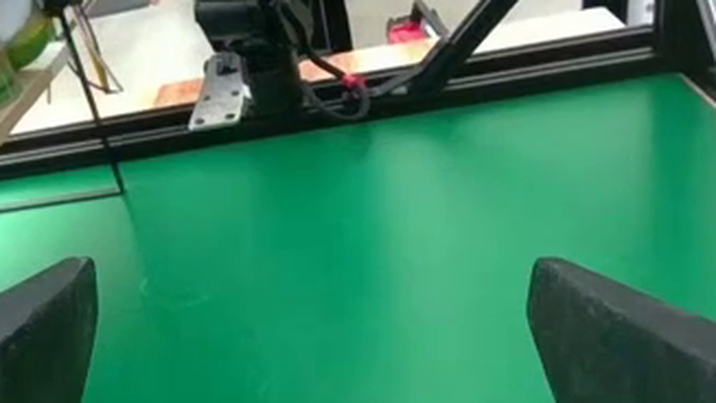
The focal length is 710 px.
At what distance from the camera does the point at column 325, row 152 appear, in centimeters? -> around 61.7 cm
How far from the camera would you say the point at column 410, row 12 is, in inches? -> around 85.5 in
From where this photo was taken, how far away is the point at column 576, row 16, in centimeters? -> around 76.6 cm
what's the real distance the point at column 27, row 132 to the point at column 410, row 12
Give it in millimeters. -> around 1632 mm
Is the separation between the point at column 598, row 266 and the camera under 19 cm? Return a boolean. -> false
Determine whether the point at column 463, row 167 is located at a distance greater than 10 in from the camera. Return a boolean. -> true
